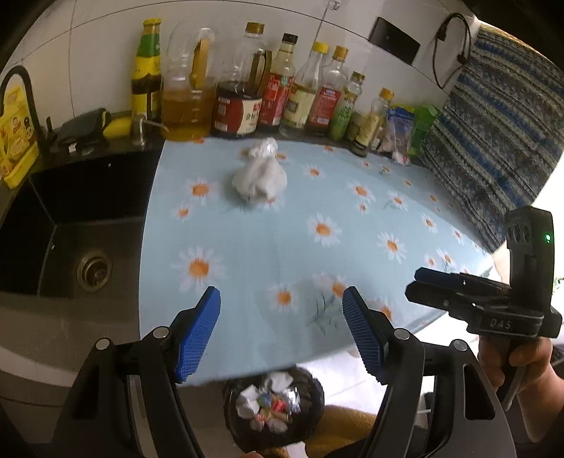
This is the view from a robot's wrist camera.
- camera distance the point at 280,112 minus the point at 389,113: -80 mm
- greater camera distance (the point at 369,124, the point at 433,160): The point at 433,160
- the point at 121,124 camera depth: 344 mm
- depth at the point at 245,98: 354 mm
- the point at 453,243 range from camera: 419 mm
